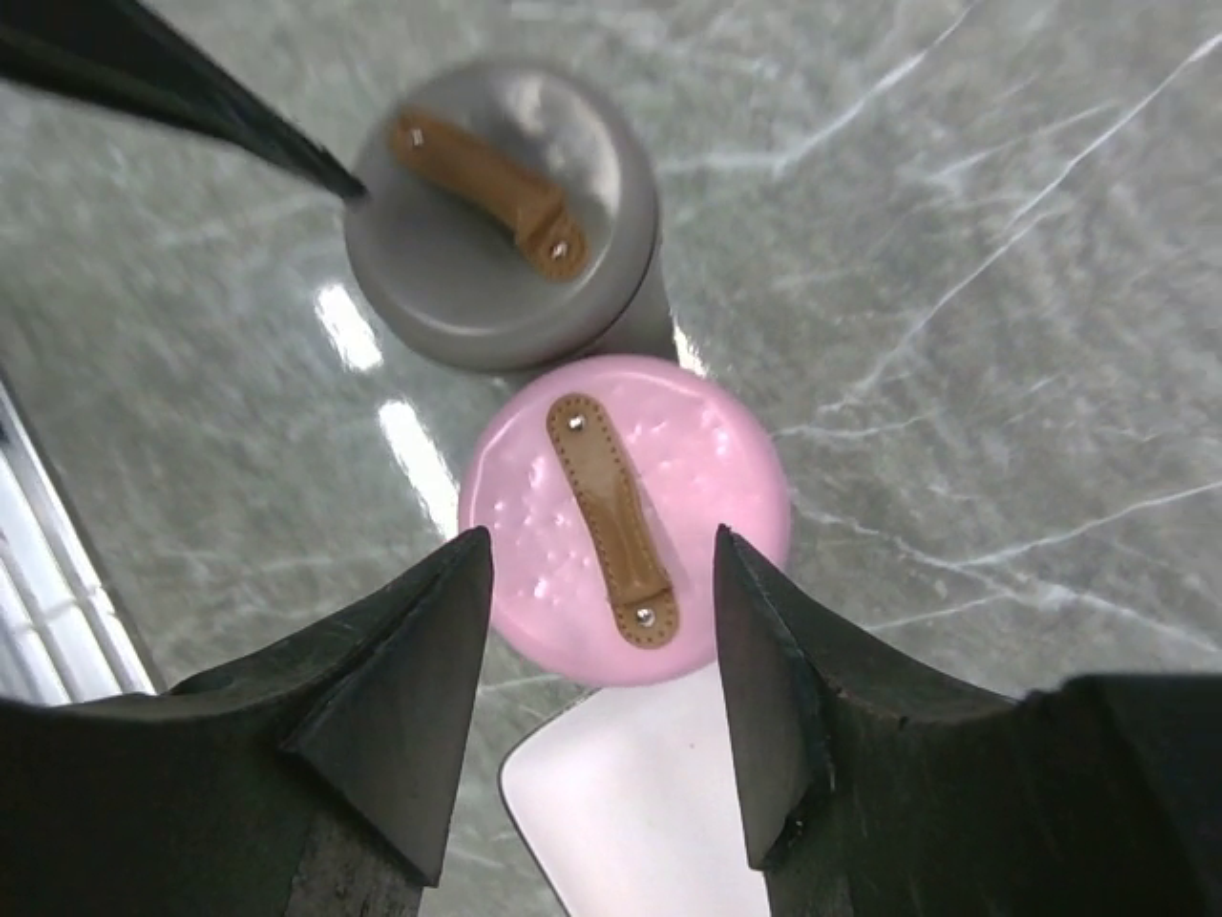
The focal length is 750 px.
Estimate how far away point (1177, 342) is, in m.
0.376
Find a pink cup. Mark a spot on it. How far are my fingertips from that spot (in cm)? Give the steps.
Where the fingertips would meet: at (598, 548), depth ≈ 14.9 cm
Pink cup: at (701, 457), depth ≈ 23.5 cm
Ahead = object depth - fingertip depth = 23.5 - 14.9 = 8.6 cm
Right of the fingertips ≈ 2.9 cm
Down from the fingertips ≈ -1.8 cm
Straight-line distance = sqrt(ahead^2 + right^2 + down^2) = sqrt(8.6^2 + 2.9^2 + (-1.8)^2) = 9.3 cm
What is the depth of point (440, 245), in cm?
24.4
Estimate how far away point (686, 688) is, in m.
0.364
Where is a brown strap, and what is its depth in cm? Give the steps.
Pixel: (592, 453)
Edges: (569, 394), (659, 646)
Apparent span = sqrt((659 - 569)^2 + (646 - 394)^2) = 268 px
True span ≈ 8.2 cm
Distance from the camera = focal length * true span / apparent span = 750 * 8.2 / 268 = 22.9 cm
